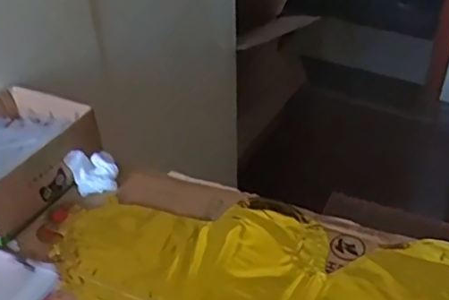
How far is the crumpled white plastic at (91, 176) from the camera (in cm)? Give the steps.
Edges: (64, 164), (116, 164)
True span ≈ 6.1 cm
Span in pixels = 116 - 64 = 52 px
Focal length ≈ 560 px
Depth = focal length · true span / span in pixels = 560 · 6.1 / 52 = 65.7 cm
